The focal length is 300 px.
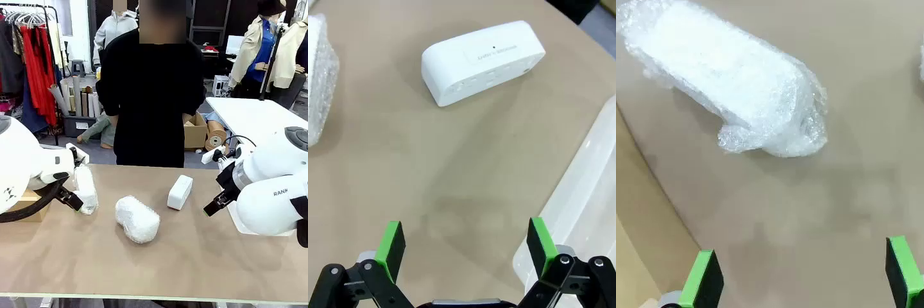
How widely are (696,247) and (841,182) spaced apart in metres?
0.138

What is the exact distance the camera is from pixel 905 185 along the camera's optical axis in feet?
0.746

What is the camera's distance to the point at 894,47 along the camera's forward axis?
0.244m

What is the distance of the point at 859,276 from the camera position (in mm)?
226

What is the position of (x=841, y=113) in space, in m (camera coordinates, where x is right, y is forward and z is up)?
(0.059, 0.248, 0.034)

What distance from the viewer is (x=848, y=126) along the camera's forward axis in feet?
0.805

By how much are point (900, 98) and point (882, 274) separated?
0.148 meters

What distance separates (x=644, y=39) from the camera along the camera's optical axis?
21.3 cm

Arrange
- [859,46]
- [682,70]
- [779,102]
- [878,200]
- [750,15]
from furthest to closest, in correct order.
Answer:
[750,15]
[859,46]
[878,200]
[682,70]
[779,102]

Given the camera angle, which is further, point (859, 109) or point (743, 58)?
point (859, 109)

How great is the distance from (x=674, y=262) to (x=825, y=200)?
12.9cm

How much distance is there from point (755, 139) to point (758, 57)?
5.4 cm

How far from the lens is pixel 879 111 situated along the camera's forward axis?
0.241 meters

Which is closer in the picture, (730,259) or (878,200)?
(878,200)

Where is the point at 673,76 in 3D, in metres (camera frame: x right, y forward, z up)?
(-0.069, 0.205, 0.055)

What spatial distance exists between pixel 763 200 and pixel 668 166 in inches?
3.92

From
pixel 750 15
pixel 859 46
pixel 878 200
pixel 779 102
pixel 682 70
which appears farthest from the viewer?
pixel 750 15

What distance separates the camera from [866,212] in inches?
9.15

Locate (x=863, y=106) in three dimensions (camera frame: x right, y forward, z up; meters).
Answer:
(0.078, 0.244, 0.040)

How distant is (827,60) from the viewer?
0.258 metres

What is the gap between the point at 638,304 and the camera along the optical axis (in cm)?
26.9

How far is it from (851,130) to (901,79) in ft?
0.209

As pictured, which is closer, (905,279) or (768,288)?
(905,279)
